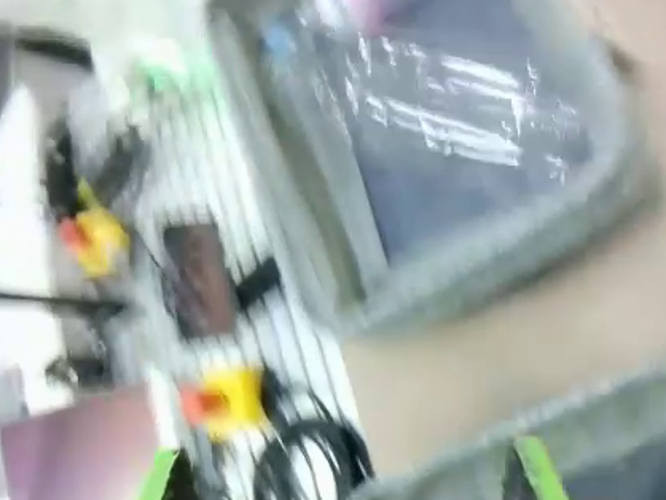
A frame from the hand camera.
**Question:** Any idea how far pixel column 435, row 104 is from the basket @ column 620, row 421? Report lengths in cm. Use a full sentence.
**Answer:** Taking depth into account, pixel column 435, row 104 and the basket @ column 620, row 421 are 23.9 cm apart.

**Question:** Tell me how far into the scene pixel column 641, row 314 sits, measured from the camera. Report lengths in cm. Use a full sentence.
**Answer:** Pixel column 641, row 314 has a depth from the camera of 29.8 cm.

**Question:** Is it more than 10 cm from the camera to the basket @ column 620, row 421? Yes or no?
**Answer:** yes

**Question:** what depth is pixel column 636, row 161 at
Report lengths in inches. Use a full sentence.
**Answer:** Seen from the camera, pixel column 636, row 161 lies at a depth of 9.8 in.

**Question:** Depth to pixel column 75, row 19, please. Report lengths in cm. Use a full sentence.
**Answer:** Looking through the camera, pixel column 75, row 19 is about 68.8 cm away.

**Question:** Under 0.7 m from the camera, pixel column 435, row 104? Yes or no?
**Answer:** yes

